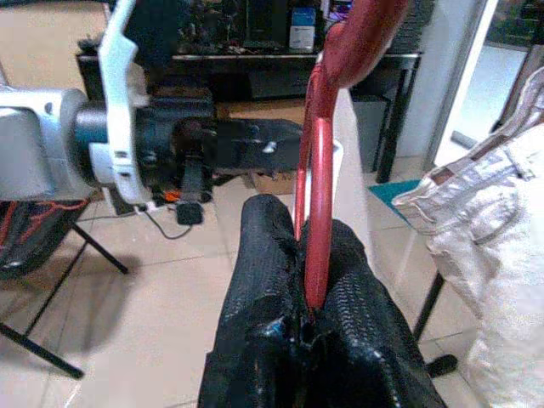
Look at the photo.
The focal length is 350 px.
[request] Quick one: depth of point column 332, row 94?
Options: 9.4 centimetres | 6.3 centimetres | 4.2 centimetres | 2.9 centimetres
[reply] 6.3 centimetres
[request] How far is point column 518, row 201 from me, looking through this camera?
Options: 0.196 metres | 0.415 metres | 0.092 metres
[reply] 0.415 metres
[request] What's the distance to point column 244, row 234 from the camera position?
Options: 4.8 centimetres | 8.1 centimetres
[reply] 8.1 centimetres
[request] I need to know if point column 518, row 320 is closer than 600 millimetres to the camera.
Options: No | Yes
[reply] Yes
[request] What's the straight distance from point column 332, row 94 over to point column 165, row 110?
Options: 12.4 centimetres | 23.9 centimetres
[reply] 12.4 centimetres
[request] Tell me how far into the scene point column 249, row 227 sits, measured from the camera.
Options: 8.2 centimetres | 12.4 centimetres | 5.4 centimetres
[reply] 8.2 centimetres
